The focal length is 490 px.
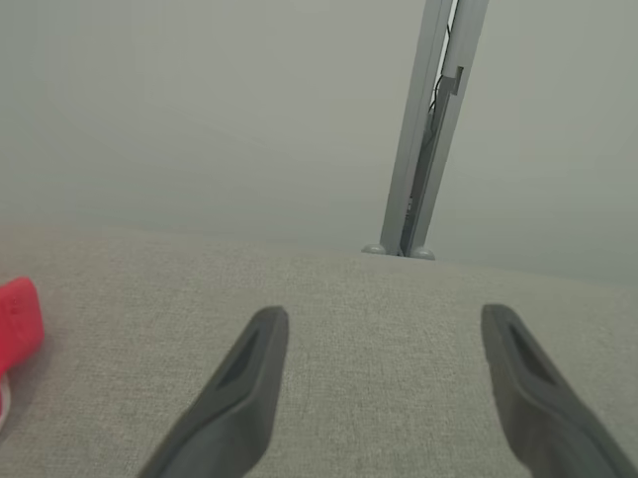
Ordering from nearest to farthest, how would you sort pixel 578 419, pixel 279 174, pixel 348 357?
pixel 578 419, pixel 348 357, pixel 279 174

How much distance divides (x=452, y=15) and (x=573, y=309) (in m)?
0.401

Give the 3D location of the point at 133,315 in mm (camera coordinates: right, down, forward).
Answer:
(-107, 45, 305)

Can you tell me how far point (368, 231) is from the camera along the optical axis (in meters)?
0.718

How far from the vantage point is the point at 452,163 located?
676 millimetres

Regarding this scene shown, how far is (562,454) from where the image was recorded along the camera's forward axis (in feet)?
0.212

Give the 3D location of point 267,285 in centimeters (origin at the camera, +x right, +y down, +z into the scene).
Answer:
(-3.5, 3.3, 35.5)

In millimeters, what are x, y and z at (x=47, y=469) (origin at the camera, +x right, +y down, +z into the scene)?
(-108, 93, 209)

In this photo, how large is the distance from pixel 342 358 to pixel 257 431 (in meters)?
0.203

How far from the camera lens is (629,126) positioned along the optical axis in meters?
0.634

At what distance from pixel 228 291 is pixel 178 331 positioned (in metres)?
0.054

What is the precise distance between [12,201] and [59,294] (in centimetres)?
46.7

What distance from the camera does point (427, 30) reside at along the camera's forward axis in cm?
59.5

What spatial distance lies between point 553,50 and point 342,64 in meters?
0.270

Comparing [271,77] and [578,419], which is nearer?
[578,419]

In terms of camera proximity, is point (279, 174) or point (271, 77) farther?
point (279, 174)

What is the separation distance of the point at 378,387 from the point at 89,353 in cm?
15.1

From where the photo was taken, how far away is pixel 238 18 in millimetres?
595

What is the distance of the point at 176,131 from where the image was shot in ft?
2.161

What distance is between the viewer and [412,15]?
1.922 ft

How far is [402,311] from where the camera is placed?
13.27 inches

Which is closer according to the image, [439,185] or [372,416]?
[372,416]

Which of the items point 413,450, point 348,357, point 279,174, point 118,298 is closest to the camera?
point 413,450
